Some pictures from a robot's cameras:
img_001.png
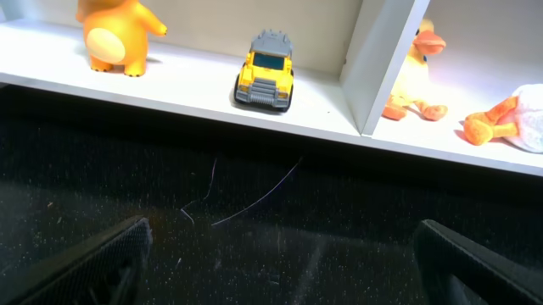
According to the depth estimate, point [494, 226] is 35 centimetres from the camera.
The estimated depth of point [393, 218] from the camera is 34 centimetres.
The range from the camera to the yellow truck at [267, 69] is 28 centimetres.
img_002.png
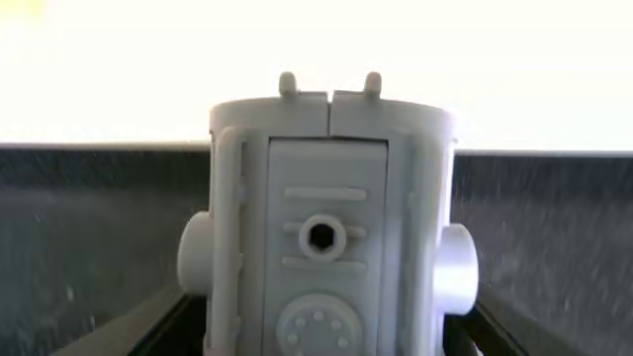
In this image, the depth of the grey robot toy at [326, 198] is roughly 6 centimetres.
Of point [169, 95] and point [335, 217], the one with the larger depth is point [169, 95].
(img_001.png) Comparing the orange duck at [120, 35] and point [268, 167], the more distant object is point [268, 167].
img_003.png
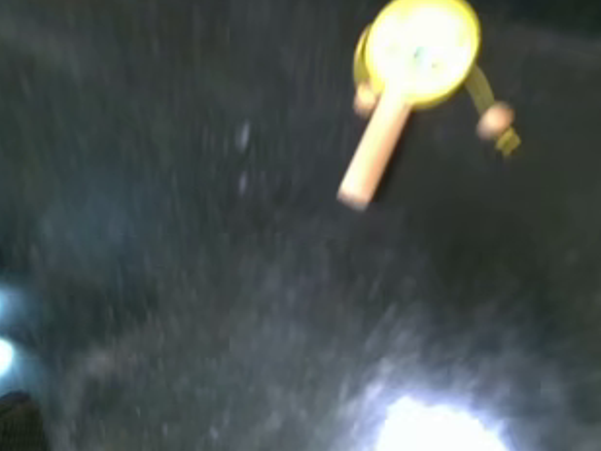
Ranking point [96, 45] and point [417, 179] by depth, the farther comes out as point [96, 45].
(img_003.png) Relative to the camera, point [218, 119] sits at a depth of 33 centimetres.
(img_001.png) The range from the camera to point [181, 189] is 32 centimetres.
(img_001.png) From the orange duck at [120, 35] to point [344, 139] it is 27 centimetres.
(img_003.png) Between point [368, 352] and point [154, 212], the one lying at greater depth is point [154, 212].
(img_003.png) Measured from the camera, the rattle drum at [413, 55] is 30 centimetres away.
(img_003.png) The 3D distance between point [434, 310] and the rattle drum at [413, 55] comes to 12 centimetres.
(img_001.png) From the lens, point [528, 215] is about 38 centimetres away.
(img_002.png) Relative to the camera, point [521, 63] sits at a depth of 13 centimetres.
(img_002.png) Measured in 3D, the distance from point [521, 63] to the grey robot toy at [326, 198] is 13 centimetres.
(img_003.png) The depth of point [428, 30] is 30 centimetres.
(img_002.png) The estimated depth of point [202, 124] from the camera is 14 centimetres.
